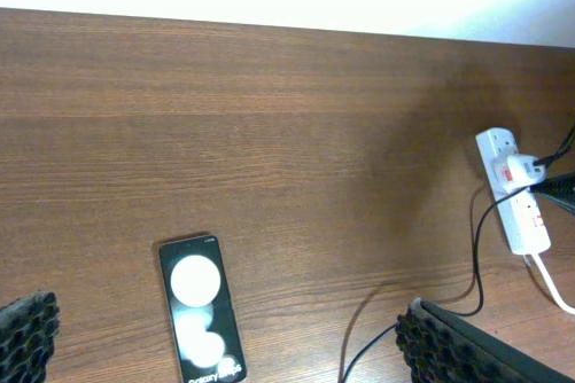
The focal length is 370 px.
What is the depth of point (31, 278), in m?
0.38
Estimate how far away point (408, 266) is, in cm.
52.1
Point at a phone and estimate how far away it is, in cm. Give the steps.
Pixel: (196, 288)
Edges: (171, 320), (231, 308)
Span in pixels = √((231 - 171)² + (320 - 308)²) = 61 px
Physical span ≈ 6.9 cm
Depth = focal length × physical span / span in pixels = 370 × 6.9 / 61 = 41.9 cm
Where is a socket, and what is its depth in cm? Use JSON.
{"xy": [526, 229], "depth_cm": 57.4}
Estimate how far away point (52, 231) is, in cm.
40.0
